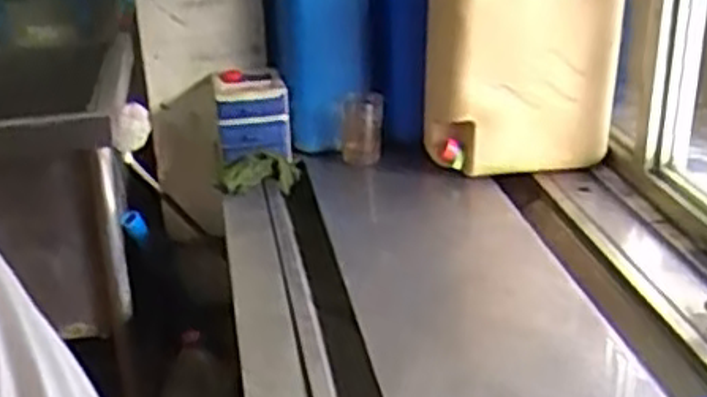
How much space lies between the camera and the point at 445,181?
5.153ft

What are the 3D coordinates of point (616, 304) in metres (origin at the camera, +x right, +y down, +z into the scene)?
(0.369, 0.149, 1.270)

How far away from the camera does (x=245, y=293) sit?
121.8 centimetres

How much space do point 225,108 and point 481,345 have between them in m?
0.69

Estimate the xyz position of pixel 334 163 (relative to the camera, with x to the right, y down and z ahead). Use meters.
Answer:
(-0.037, -0.068, 1.718)

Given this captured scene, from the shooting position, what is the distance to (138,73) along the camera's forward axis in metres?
1.69

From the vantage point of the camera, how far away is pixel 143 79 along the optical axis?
1.70 metres

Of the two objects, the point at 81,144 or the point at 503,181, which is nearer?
the point at 81,144

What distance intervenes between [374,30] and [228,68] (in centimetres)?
37.1

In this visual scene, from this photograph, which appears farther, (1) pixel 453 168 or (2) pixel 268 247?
(1) pixel 453 168

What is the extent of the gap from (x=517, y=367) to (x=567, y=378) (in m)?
0.08

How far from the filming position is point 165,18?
5.592ft

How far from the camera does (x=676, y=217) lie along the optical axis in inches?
56.58

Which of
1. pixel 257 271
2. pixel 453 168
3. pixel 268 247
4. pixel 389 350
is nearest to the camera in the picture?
pixel 389 350

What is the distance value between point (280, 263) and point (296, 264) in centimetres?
2.5

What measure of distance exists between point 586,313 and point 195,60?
36.57 inches

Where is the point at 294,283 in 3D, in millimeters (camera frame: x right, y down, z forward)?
(-87, 127, 1314)

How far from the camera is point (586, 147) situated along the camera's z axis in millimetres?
1656

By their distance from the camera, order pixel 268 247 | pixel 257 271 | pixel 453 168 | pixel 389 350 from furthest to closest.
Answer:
1. pixel 453 168
2. pixel 268 247
3. pixel 257 271
4. pixel 389 350

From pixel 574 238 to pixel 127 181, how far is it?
83.6cm

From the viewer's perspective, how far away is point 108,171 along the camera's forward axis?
1333 mm

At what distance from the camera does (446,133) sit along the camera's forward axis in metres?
1.52

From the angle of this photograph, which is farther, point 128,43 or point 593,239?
point 128,43
